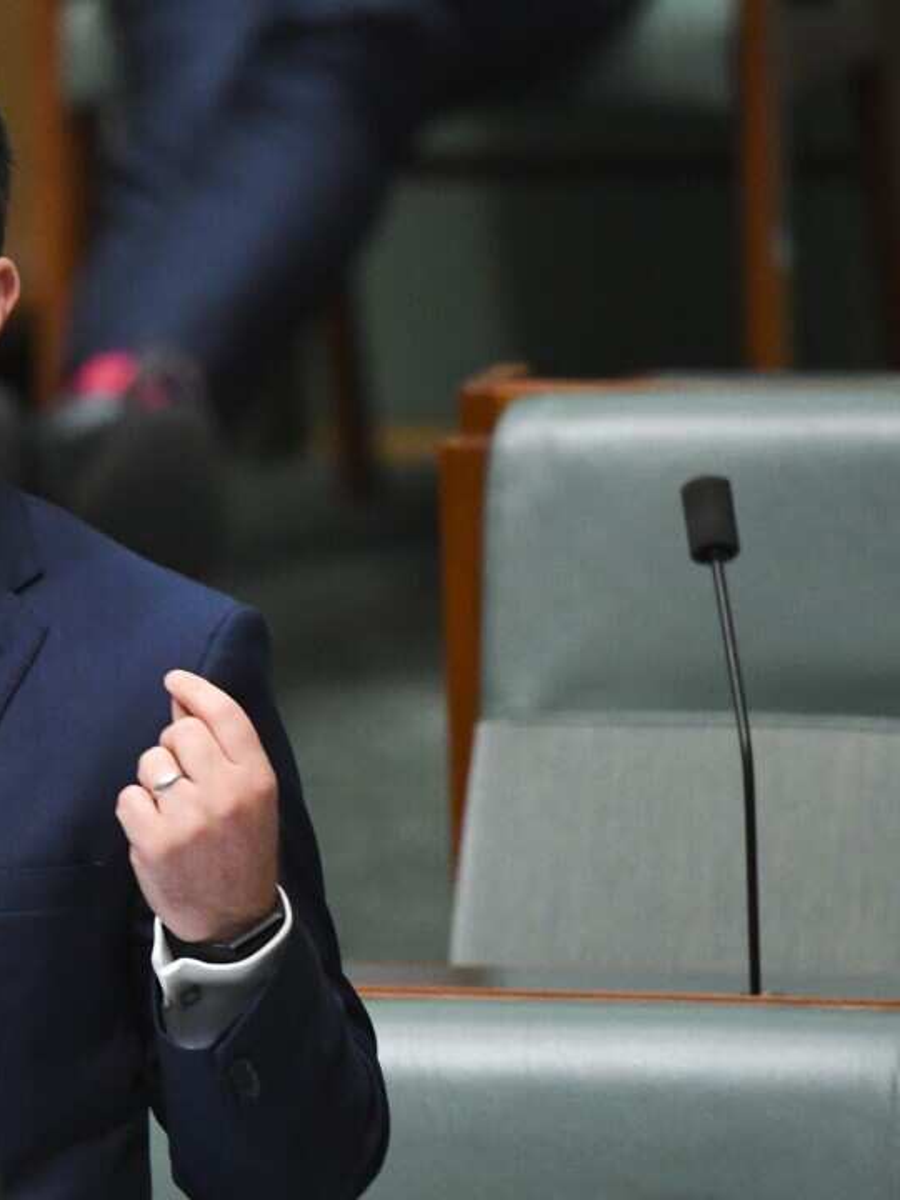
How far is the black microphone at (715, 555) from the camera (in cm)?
863.3
